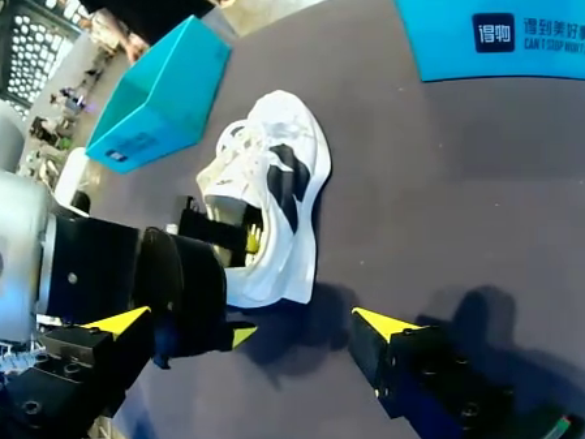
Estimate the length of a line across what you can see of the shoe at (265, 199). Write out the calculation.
Real size ≈ 12.5 cm
Edge pixels: (203, 199), (315, 199)
Size in the image = 315 − 203 = 112 px
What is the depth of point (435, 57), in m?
0.23
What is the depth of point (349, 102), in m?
0.34
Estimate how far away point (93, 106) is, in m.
4.90
